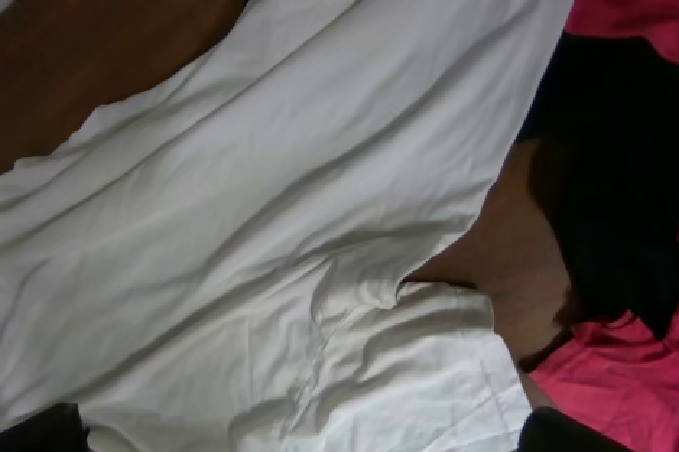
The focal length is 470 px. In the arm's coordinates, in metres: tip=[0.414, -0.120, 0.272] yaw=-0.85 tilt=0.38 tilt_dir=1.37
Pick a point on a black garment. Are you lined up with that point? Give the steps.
Black garment: at (621, 107)
Spot straight below the gripper: (389, 260)
Offset right in the image ≈ 0.143 m
Offset up in the image ≈ 0.105 m
Image right, in the arm's axes = (cos(yaw), sin(yaw)) = (cos(-0.85), sin(-0.85)) = (0.660, -0.751)
Image up, in the arm's axes = (-sin(yaw), cos(yaw)) = (0.751, 0.660)
Move = offset right · image right + offset up · image up = 0.143 · (0.660, -0.751) + 0.105 · (0.751, 0.660) = (0.173, -0.038) m
Goal = tip + move = (0.414, -0.120) + (0.173, -0.038) = (0.587, -0.158) m
Length of the move = √(0.173² + (-0.038)²) = 0.177 m
Lined up (within 0.02 m)? 0.177 ≥ 0.02, so no
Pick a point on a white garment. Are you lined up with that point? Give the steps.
White garment: at (153, 282)
Spot straight below the gripper: (389, 260)
Offset right in the image ≈ -0.205 m
Offset up in the image ≈ -0.026 m
Image right, in the arm's axes = (cos(yaw), sin(yaw)) = (cos(-0.85), sin(-0.85)) = (0.660, -0.751)
Image up, in the arm's axes = (-sin(yaw), cos(yaw)) = (0.751, 0.660)
Move = offset right · image right + offset up · image up = -0.205 · (0.660, -0.751) + (-0.026) · (0.751, 0.660) = (-0.155, 0.137) m
Goal = tip + move = (0.414, -0.120) + (-0.155, 0.137) = (0.259, 0.017) m
Length of the move = √((-0.155)² + 0.137²) = 0.207 m
Lined up (within 0.02 m)? 0.207 ≥ 0.02, so no
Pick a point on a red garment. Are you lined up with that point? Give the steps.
Red garment: at (671, 394)
Spot straight below the gripper: (389, 260)
Offset right in the image ≈ 0.187 m
Offset up in the image ≈ -0.079 m
Image right, in the arm's axes = (cos(yaw), sin(yaw)) = (cos(-0.85), sin(-0.85)) = (0.660, -0.751)
Image up, in the arm's axes = (-sin(yaw), cos(yaw)) = (0.751, 0.660)
Move = offset right · image right + offset up · image up = 0.187 · (0.660, -0.751) + (-0.079) · (0.751, 0.660) = (0.064, -0.193) m
Goal = tip + move = (0.414, -0.120) + (0.064, -0.193) = (0.478, -0.313) m
Length of the move = √(0.064² + (-0.193)²) = 0.203 m
Lined up (within 0.02 m)? 0.203 ≥ 0.02, so no
